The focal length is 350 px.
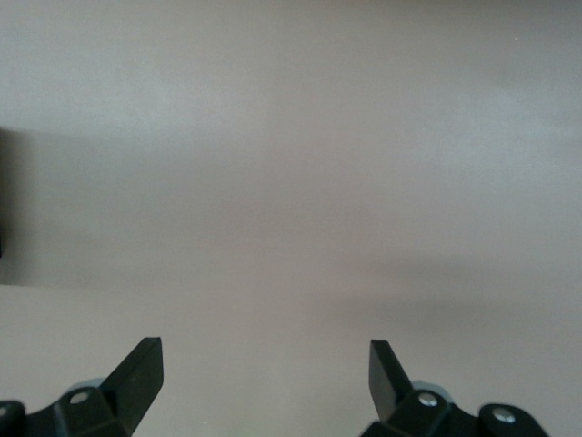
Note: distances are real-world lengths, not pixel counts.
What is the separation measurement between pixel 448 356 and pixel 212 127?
0.549 m

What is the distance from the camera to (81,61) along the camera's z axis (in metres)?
0.533

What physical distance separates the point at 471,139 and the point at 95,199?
1.987 feet

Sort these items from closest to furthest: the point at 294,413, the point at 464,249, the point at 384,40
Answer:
1. the point at 384,40
2. the point at 464,249
3. the point at 294,413

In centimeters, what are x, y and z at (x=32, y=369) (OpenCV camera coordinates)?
(-45.0, 25.7, 60.1)

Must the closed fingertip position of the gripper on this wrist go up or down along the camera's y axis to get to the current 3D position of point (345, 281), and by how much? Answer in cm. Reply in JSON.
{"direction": "down", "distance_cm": 4.2}

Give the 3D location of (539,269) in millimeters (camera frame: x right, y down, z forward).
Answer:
(411, 83, 581)

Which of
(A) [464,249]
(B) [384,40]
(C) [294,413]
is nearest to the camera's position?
(B) [384,40]

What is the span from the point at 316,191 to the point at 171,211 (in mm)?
236

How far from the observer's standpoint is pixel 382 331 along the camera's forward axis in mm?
595

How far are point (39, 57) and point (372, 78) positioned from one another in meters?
0.509

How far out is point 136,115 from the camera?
0.544 metres

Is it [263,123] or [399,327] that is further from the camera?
[399,327]

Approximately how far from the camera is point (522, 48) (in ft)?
1.746

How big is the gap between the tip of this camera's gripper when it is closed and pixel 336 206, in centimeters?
41.7

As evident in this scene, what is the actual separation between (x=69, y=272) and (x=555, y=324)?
82.3cm

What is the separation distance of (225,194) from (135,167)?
14.8 centimetres

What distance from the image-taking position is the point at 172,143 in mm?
550

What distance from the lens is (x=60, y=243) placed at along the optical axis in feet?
1.876

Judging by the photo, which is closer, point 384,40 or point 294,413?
point 384,40

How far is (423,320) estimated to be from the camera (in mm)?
593

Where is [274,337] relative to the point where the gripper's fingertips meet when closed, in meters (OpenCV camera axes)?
(-0.022, 0.139, 0.432)

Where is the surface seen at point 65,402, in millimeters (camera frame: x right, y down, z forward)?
(-69, 56, 106)

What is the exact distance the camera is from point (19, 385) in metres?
0.605

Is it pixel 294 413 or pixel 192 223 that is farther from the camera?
pixel 294 413

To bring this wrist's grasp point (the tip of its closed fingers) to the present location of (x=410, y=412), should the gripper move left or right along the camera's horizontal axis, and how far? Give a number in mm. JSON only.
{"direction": "right", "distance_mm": 44}

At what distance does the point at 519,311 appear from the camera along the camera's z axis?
591mm
